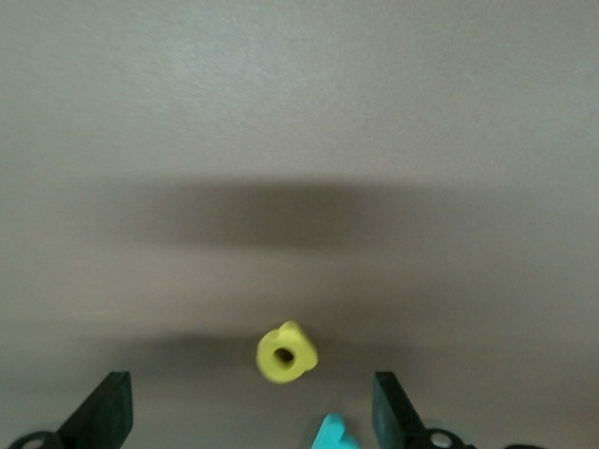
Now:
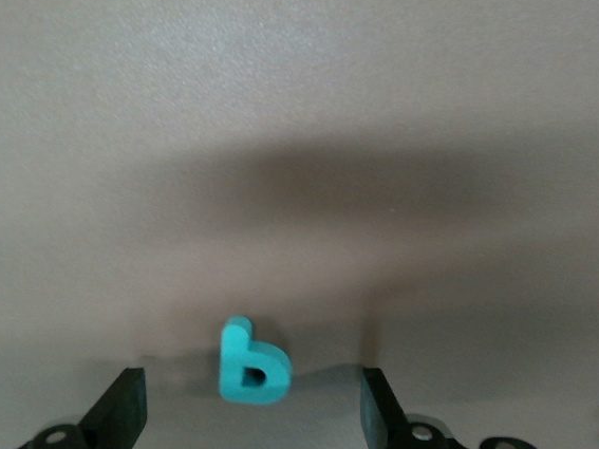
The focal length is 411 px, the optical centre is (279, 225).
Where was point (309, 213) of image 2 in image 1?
[404, 360]
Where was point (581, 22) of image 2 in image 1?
[593, 292]
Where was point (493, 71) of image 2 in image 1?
[540, 304]
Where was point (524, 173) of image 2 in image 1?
[540, 366]
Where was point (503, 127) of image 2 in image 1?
[536, 337]
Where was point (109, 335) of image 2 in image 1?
[234, 410]
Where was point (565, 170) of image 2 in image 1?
[563, 370]
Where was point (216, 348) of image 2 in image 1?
[309, 433]
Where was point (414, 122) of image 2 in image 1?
[486, 321]
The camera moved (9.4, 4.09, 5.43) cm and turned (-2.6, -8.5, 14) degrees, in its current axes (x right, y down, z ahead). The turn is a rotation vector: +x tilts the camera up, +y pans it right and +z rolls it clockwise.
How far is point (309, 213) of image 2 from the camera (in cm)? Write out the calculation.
Match in image 1: (404, 360)
Lens distortion: small
Corrected for the turn = (404, 360) rotated by (2.6, 8.5, -14) degrees = (501, 304)
Parallax in x = 501 - 309 = 192 px
Pixels from centre = 501 - 279 = 222 px
Depth = (focal length · move right - pixels from centre · move ahead) / parallax = (411 · 9.4 - 222 · 5.43) / 192 = (3863.4 - 1205.46) / 192 = 2657.94 / 192 = 13.8 cm
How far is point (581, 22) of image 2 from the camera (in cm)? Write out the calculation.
Match in image 1: (593, 292)
Lens distortion: small
Corrected for the turn = (593, 292) rotated by (2.6, 8.5, -14) degrees = (707, 185)
Parallax in y = 185 - 22 = 163 px
Pixels from centre = 185 - 225 = -40 px
Depth = (focal length · move down - pixels from centre · move ahead) / parallax = (411 · 4.09 - (-40) · 5.43) / 163 = (1680.99 - (-217.2)) / 163 = 1898.19 / 163 = 11.6 cm
